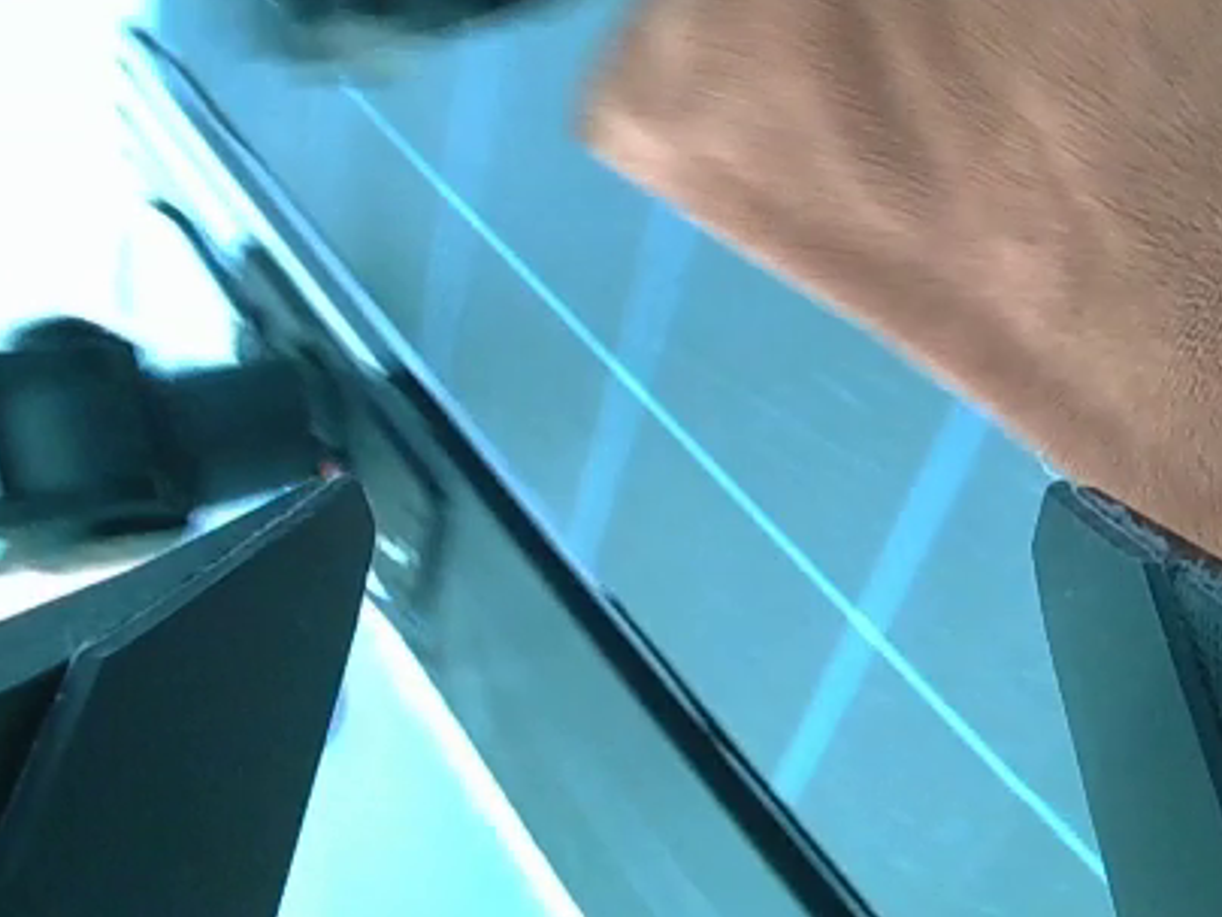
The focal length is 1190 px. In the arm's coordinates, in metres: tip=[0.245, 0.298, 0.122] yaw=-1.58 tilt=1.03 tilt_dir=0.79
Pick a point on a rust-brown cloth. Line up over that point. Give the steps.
Rust-brown cloth: pixel (1208, 80)
Where the gripper would land: (1119, 387)
Error right in the image ≈ 0.011 m
Error up in the image ≈ 0.054 m
Image right, in the arm's axes = (cos(yaw), sin(yaw)) = (cos(-1.58), sin(-1.58)) = (-0.009, -1.000)
Image up, in the arm's axes = (-sin(yaw), cos(yaw)) = (1.000, -0.009)
Move = error right × image right + error up × image up = 0.011 × (-0.009, -1.000) + 0.054 × (1.000, -0.009) = (0.054, -0.011) m
Target = tip + move = (0.245, 0.298) + (0.054, -0.011) = (0.299, 0.287) m
Distance to move = √(0.054² + (-0.011)²) = 0.055 m
Already lined up (within 0.02 m)? 0.055 ≥ 0.02, so no
